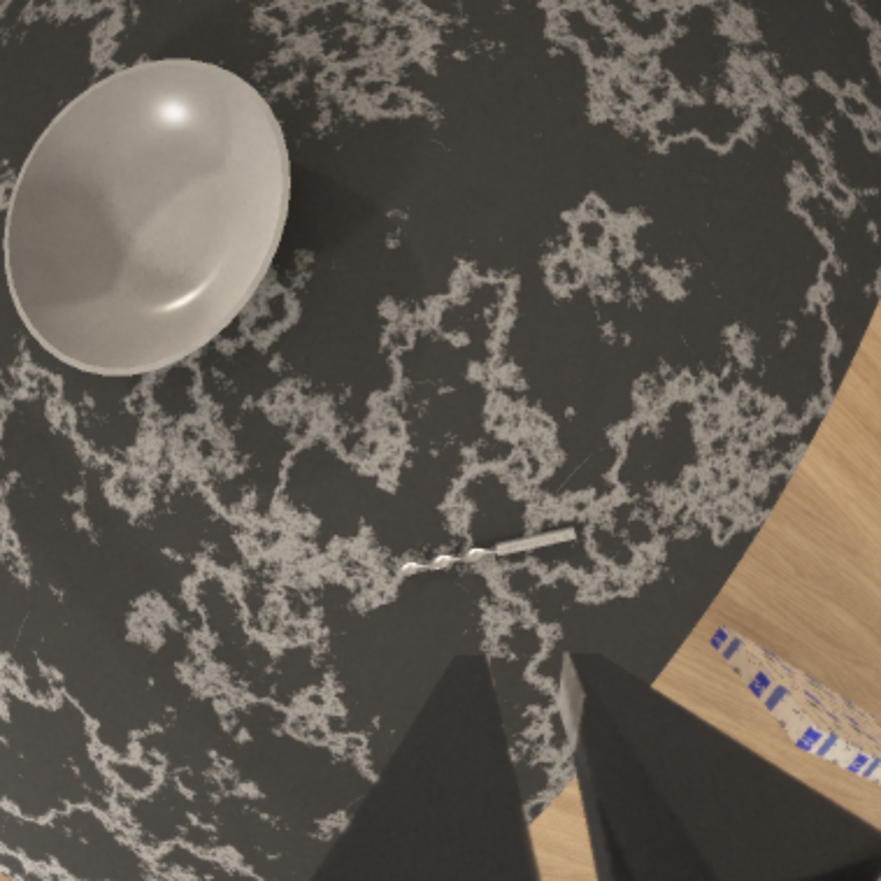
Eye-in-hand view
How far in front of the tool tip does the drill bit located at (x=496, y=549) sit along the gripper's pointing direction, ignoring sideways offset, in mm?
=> approximately 134 millimetres
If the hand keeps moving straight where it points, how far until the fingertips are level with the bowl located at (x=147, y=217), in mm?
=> approximately 133 millimetres
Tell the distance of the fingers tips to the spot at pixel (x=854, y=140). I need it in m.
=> approximately 0.318 metres
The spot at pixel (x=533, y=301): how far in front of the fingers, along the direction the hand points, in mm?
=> approximately 139 millimetres
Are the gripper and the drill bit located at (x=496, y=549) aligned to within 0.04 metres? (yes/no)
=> yes
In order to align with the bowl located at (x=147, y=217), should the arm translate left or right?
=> left
